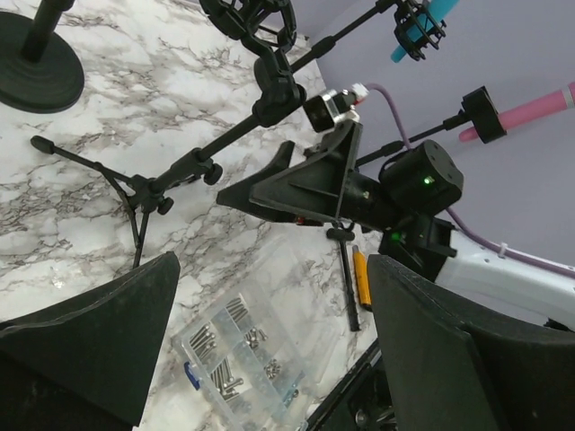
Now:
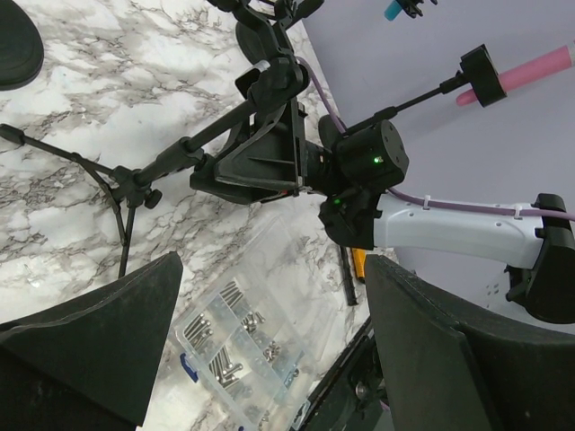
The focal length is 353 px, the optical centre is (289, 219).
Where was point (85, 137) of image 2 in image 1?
[113, 156]
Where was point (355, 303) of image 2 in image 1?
[358, 329]
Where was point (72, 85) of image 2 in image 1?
[105, 111]
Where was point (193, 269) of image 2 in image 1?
[202, 283]
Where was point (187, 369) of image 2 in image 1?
[190, 377]
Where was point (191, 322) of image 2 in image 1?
[197, 333]
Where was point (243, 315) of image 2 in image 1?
[246, 330]
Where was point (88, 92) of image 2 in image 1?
[118, 118]
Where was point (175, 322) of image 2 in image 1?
[182, 332]
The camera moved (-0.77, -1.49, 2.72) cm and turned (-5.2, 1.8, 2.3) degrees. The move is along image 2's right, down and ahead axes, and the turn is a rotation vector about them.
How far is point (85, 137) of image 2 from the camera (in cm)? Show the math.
Same point in image 1: (113, 156)
Lens distortion: small
With the camera's turn undone = (113, 156) rotated by (5.2, -1.8, -2.3) degrees = (92, 129)
Disparity in y = 129 − 137 = -8 px, too small to triangulate
Depth by eye ≈ 38.2 cm
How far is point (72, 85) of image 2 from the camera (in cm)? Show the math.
Same point in image 1: (105, 111)
Lens distortion: small
With the camera's turn undone = (105, 111) rotated by (5.2, -1.8, -2.3) degrees = (79, 81)
Disparity in x = 79 − 72 = 7 px, too small to triangulate
Depth by eye ≈ 38.5 cm
